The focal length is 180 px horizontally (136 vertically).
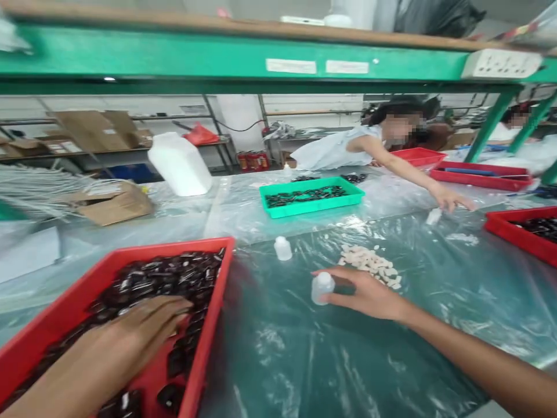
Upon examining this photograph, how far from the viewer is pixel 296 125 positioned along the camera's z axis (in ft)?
8.54

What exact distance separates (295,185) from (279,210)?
29.2 centimetres

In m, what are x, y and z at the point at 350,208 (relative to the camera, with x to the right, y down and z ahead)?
(0.259, -0.001, 0.607)

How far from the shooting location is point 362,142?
75.5 cm

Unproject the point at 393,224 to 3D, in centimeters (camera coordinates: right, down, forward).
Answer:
(36.2, 6.4, 50.9)

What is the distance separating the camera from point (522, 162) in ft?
2.10

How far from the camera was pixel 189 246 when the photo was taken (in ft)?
1.62

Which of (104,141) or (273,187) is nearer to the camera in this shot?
(273,187)

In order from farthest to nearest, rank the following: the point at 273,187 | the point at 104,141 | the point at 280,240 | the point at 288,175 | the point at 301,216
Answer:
the point at 104,141 > the point at 288,175 > the point at 273,187 > the point at 301,216 > the point at 280,240

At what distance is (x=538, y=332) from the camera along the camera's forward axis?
0.20 metres

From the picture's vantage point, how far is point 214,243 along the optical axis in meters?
0.49

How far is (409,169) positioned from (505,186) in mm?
487

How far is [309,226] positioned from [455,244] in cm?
40.4

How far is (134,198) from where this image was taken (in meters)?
0.77

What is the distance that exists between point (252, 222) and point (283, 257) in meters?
0.23

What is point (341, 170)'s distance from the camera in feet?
3.34

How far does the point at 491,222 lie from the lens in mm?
384

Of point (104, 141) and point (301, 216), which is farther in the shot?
point (104, 141)

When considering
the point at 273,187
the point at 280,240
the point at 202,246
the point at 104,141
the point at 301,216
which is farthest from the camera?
the point at 104,141

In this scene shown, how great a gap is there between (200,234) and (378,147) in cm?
77.2

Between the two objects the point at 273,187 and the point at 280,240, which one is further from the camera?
the point at 273,187

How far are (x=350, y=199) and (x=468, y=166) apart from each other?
0.79 m

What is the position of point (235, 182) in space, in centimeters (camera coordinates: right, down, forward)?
(-20.3, -17.7, 99.7)
